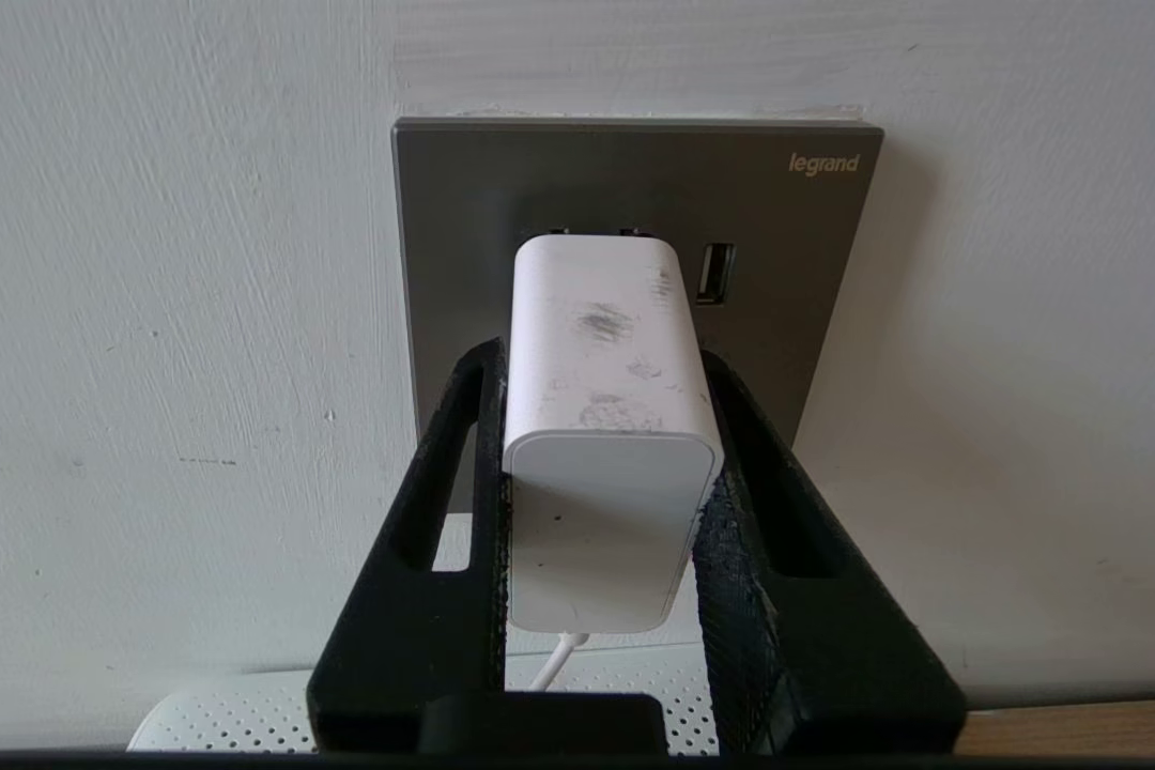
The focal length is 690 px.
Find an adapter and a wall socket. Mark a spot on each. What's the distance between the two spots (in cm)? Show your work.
Adapter: at (607, 427), depth ≈ 9.3 cm
Wall socket: at (637, 214), depth ≈ 12.9 cm
Difference in the image plane ≈ 3.9 cm
Depth difference = 12.9 - 9.3 = 3.6 cm
Total distance = √(difference in the image plane² + depth difference²) = √(3.9² + 3.6²) = 5.3 cm
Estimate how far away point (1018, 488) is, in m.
0.185
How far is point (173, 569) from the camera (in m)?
0.180
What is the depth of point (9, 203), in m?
0.128
